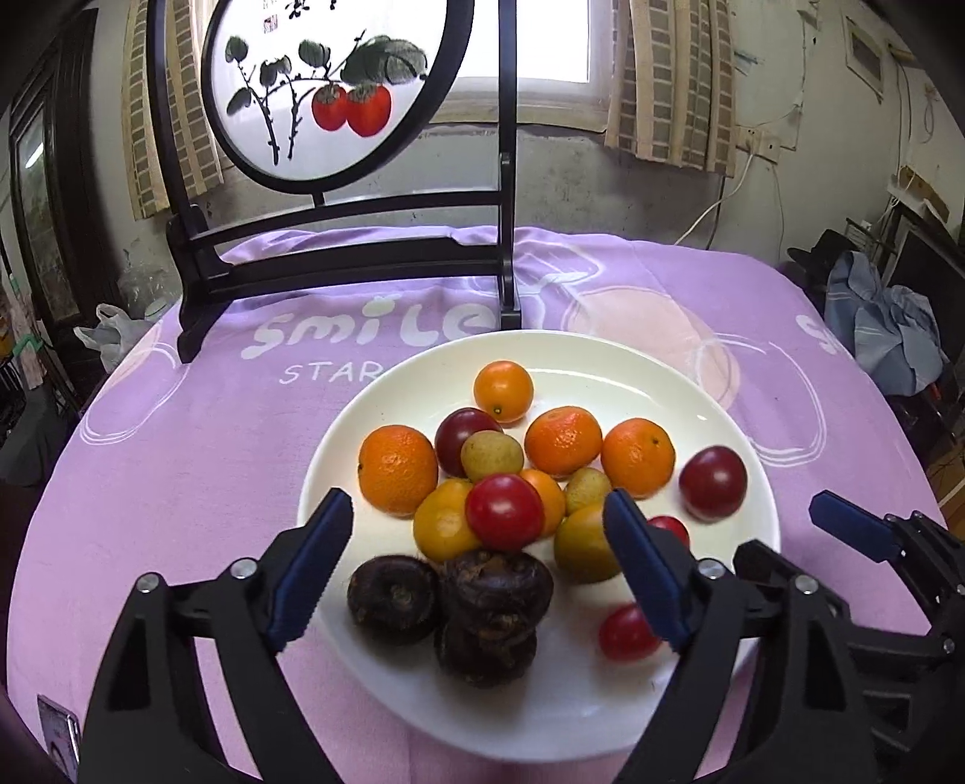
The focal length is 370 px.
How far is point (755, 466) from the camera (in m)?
0.17
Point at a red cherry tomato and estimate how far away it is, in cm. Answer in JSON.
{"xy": [504, 507], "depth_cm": 13.4}
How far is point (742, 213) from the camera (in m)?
0.78
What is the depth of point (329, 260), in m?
0.33
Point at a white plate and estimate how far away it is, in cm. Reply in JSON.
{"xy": [578, 706], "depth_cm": 11.5}
